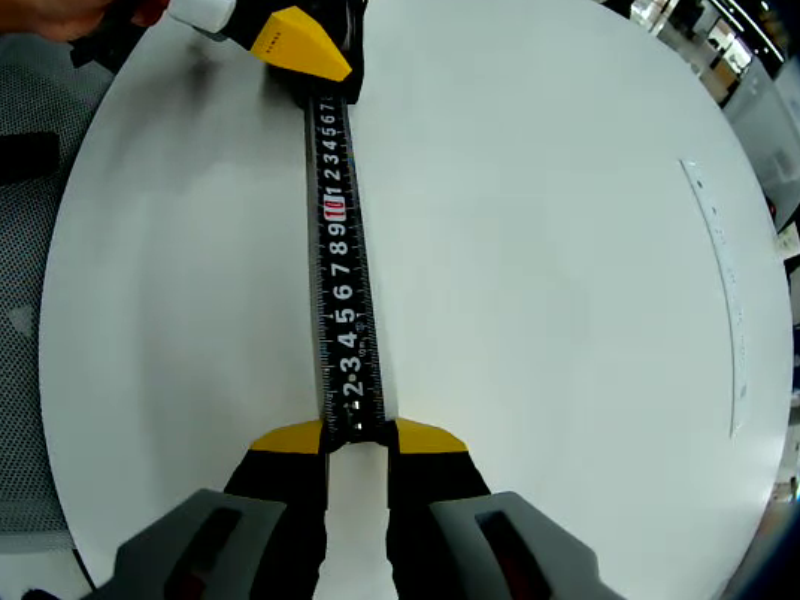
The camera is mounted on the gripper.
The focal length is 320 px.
width (the black tape measure):
2.2 cm
camera depth of the black tape measure:
10.7 cm
